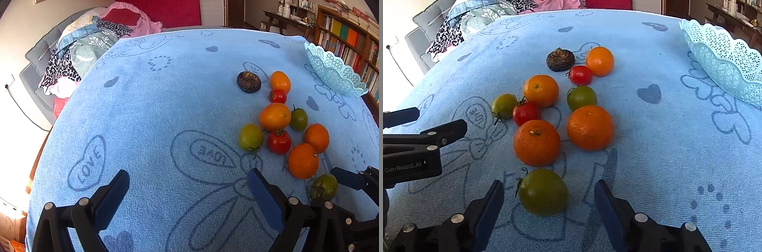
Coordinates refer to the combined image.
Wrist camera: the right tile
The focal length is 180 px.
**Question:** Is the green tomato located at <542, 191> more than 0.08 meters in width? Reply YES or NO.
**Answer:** NO

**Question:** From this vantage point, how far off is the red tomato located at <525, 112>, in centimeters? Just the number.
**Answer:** 16.4

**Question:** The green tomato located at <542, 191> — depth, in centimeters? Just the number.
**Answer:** 11.0

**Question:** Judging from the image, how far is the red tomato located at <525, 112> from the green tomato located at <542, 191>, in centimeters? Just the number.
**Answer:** 8.1

